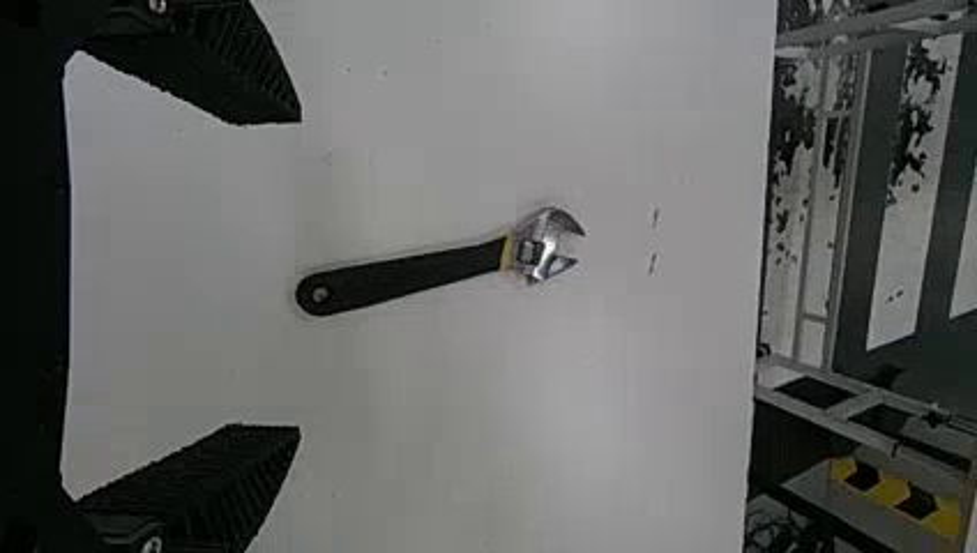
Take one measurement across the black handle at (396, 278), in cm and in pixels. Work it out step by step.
Actual span: about 12.7 cm
Edges: (297, 299), (501, 258)
Span in the image = sqrt((501 - 297)^2 + (299 - 258)^2) = 208 px
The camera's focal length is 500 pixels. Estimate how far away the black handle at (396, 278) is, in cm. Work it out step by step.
Distance = focal length * actual span / span in the image = 500 * 12.7 / 208 = 30.5 cm
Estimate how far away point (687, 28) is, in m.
0.38
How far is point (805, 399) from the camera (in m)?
1.95
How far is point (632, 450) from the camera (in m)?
0.44
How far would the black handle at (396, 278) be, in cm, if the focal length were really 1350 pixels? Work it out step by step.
Distance = focal length * actual span / span in the image = 1350 * 12.7 / 208 = 82.4 cm
